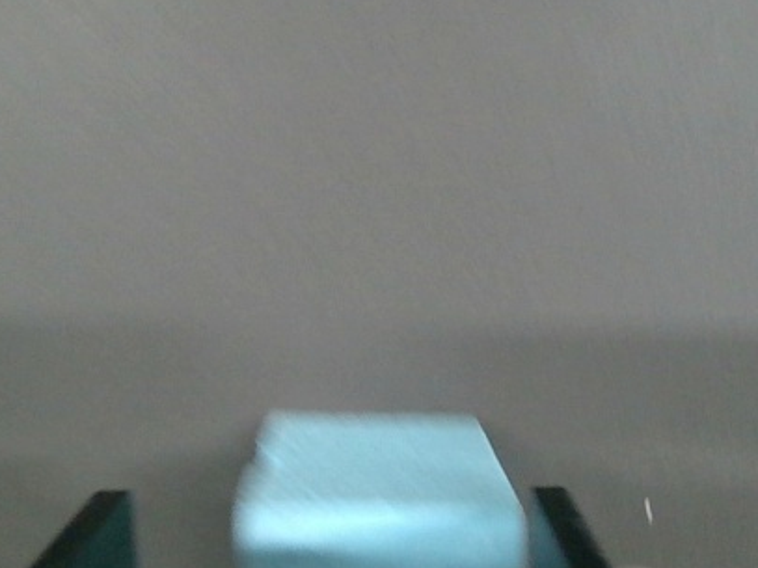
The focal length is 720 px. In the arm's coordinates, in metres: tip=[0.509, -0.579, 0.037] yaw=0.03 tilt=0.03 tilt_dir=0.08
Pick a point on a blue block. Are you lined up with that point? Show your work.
Blue block: pixel (371, 559)
Where the gripper would land: (334, 539)
Offset right in the image ≈ 0.009 m
Offset up in the image ≈ -0.002 m
Image right, in the arm's axes = (cos(yaw), sin(yaw)) = (cos(0.03), sin(0.03)) = (1.000, 0.030)
Image up, in the arm's axes = (-sin(yaw), cos(yaw)) = (-0.030, 1.000)
Move = offset right × image right + offset up × image up = 0.009 × (1.000, 0.030) + (-0.002) × (-0.030, 1.000) = (0.009, -0.002) m
Goal = tip + move = (0.509, -0.579) + (0.009, -0.002) = (0.518, -0.581) m
Length of the move = √(0.009² + (-0.002)²) = 0.009 m
Lined up (within 0.02 m)? 0.009 < 0.02, so yes
